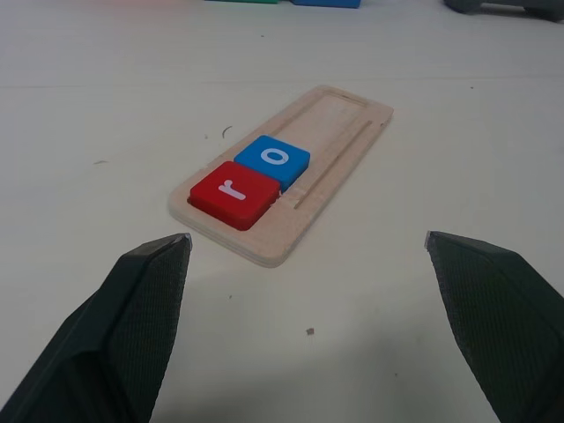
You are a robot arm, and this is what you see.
[request] what depth is the point at (x=254, y=307) at
I need it in cm.
[reply] 12.4
[request] Depth estimate for the point at (x=314, y=160), please. I need it in cm.
[reply] 18.9
[request] Measure the straight-line distance from the point at (x=333, y=80) to the point at (x=379, y=330). I need it in cm.
[reply] 21.3
[request] I wonder if the point at (x=379, y=330) is further away from the camera than the point at (x=477, y=257).
[reply] yes
[request] Quick one: the point at (x=483, y=356) nearer the lens than the point at (x=333, y=80)?
[reply] yes
[request] Report the depth value at the point at (x=97, y=311). I need it in cm.
[reply] 6.3
[request] Distance of the point at (x=477, y=257) relative to the point at (x=97, y=311) (cm)?
[reply] 8.1
